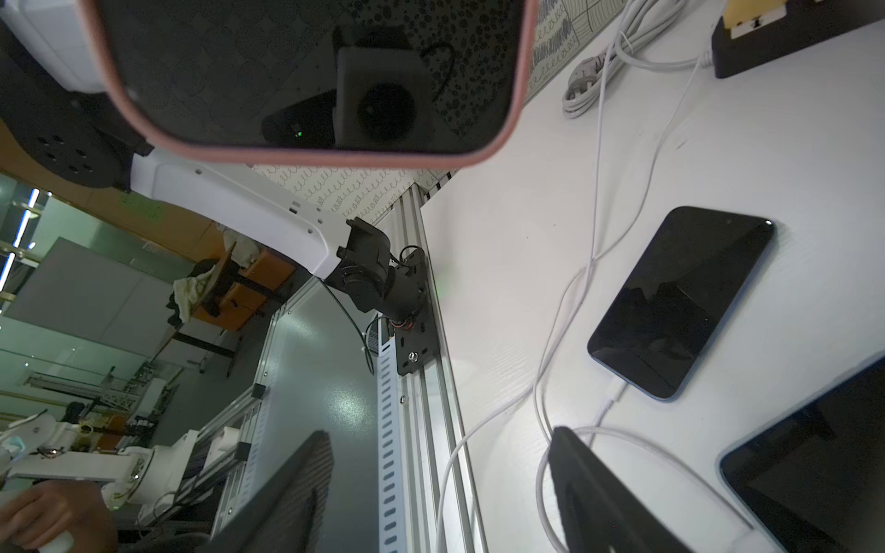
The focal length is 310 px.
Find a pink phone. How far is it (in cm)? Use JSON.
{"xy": [265, 110], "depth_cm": 5.4}
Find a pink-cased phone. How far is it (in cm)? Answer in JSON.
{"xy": [216, 154], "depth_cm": 5.6}
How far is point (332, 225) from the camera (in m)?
0.366
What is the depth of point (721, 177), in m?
0.274
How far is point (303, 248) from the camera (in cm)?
35.4
